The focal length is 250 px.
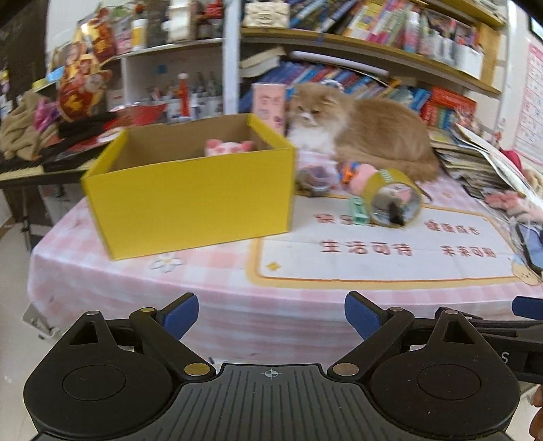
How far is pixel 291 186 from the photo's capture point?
0.297 m

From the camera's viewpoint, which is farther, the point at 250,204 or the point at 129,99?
the point at 129,99

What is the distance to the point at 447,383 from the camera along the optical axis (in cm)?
4.6

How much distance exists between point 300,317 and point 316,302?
26 mm

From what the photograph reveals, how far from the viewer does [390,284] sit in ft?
0.895

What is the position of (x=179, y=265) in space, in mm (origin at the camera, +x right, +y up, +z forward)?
(-110, -36, 282)

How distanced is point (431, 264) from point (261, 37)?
0.787 metres

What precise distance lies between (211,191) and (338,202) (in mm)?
231

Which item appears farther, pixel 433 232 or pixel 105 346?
pixel 433 232

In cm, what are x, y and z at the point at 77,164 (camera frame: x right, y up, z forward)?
(-51.3, 18.2, 49.9)

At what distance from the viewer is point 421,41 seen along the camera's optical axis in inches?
20.18

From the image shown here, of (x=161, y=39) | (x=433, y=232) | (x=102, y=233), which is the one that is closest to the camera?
(x=102, y=233)

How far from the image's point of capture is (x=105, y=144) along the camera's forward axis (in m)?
0.548

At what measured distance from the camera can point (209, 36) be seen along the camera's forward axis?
616 millimetres

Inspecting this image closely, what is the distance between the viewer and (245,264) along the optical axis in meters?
0.290

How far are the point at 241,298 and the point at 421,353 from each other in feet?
0.702

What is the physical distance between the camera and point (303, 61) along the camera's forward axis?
65.7 centimetres

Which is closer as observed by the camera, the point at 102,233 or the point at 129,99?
the point at 102,233

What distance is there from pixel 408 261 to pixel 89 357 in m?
0.347

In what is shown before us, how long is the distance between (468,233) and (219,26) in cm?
88.5

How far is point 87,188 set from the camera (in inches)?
8.33

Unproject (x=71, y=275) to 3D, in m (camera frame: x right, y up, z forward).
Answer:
(-0.291, -0.060, 0.277)

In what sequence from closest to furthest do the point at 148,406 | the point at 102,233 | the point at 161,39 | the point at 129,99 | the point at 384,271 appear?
the point at 148,406 < the point at 102,233 < the point at 384,271 < the point at 161,39 < the point at 129,99
